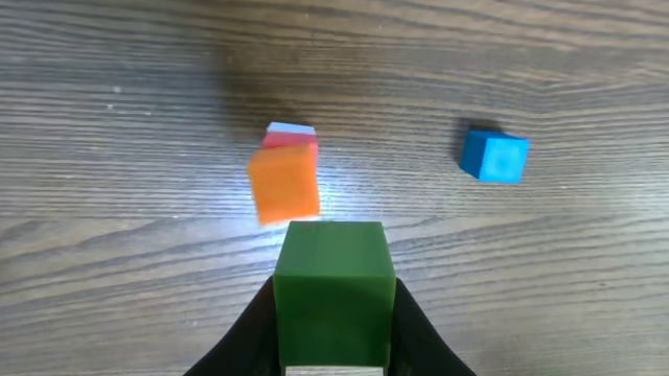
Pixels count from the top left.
Depth check: is the spot at (55,284) in front of the spot at (96,77) from the camera's point of view? nope
What's the range from the camera to the spot at (547,161)? It's about 22.9 cm away.
Depth estimate for the spot at (396,193), please. Somewhere near 22.7 cm.
Guess how far the spot at (595,69) is from the lens. Roughly 21.3 cm.
Is the spot at (189,88) at less than 40 cm from the camera? yep
What distance is the spot at (246,72) from the camera at? The camera is 19.5 cm from the spot at (246,72).
